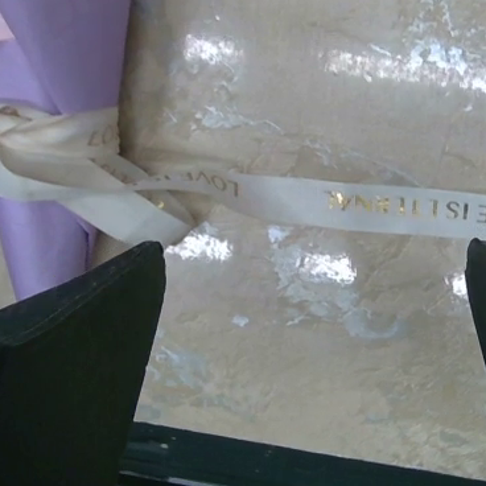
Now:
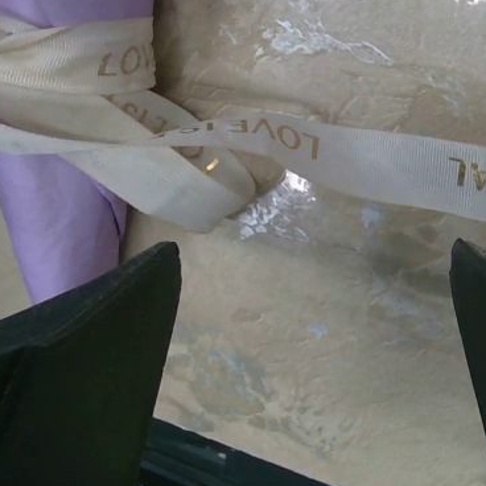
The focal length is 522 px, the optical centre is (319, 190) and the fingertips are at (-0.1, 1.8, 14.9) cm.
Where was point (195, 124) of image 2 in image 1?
[154, 176]
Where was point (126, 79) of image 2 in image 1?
[104, 147]
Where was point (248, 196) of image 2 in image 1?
[191, 225]
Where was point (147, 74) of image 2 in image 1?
[116, 144]
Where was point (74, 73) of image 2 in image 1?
[72, 144]
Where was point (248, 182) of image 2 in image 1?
[188, 217]
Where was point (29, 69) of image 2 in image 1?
[42, 142]
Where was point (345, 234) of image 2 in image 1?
[258, 248]
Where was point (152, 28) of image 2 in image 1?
[118, 112]
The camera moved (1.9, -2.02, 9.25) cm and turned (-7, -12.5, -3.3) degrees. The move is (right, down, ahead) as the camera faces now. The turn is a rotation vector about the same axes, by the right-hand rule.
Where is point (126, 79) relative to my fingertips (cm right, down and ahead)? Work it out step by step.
In image 1: (104, 147)
Lens distortion: small
Without the rotation = (104, 147) rotated by (7, 12.5, 3.3) degrees = (230, 78)
Shift in x = 230 − 126 = 104 px
Pixels from centre = 230 − 319 = -89 px
Depth = (focal length × move right − pixels from centre × move ahead) ÷ shift = (522 × 1.9 − (-89) × 9.25) ÷ 104 = (991.8 − (-823.25)) ÷ 104 = 1815.05 ÷ 104 = 17.5 cm
Right of the camera = (x − centre x) × depth ÷ focal length = (126 − 319) × 17.5 ÷ 522 = -6.5 cm
Down from the camera = (y − centre y) × depth ÷ focal length = (79 − 190) × 17.5 ÷ 522 = -3.7 cm
From the fingertips = (right, down, depth) − fingertips = (-6.5, -3.7, 17.5) − (-0.1, 1.8, 14.9) = (-6.4, -5.5, 2.6) cm
If I closed now, would that point be between the fingertips? no
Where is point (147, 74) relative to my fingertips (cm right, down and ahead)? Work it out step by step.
In image 1: (116, 144)
Lens distortion: small
Without the rotation = (116, 144) rotated by (7, 12.5, 3.3) degrees = (241, 75)
Shift in x = 241 − 147 = 94 px
Pixels from centre = 241 − 319 = -78 px
Depth = (focal length × move right − pixels from centre × move ahead) ÷ shift = (522 × 1.9 − (-78) × 9.25) ÷ 94 = (991.8 − (-721.5)) ÷ 94 = 1713.3 ÷ 94 = 18.2 cm
Right of the camera = (x − centre x) × depth ÷ focal length = (147 − 319) × 18.2 ÷ 522 = -6.0 cm
Down from the camera = (y − centre y) × depth ÷ focal length = (74 − 190) × 18.2 ÷ 522 = -4.0 cm
From the fingertips = (right, down, depth) − fingertips = (-6.0, -4.0, 18.2) − (-0.1, 1.8, 14.9) = (-5.9, -5.8, 3.3) cm
If I closed now, would that point be between the fingertips? no
